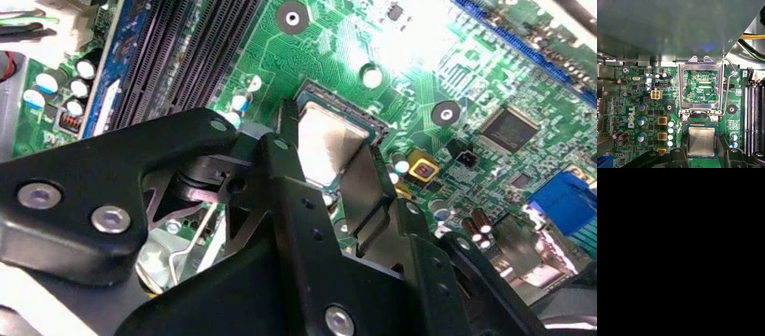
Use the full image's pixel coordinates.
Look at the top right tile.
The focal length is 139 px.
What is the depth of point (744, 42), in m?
0.158
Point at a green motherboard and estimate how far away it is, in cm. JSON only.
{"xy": [737, 122], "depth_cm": 16.7}
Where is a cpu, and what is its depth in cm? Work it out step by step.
Position in the image: (702, 141)
Opposite edges: (701, 157), (701, 122)
Apparent size = 157 - 122 = 35 px
Physical size: about 4.0 cm
Depth = focal length * physical size / apparent size = 139 * 4.0 / 35 = 15.9 cm
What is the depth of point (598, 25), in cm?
8.5
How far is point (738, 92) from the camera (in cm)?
16.8
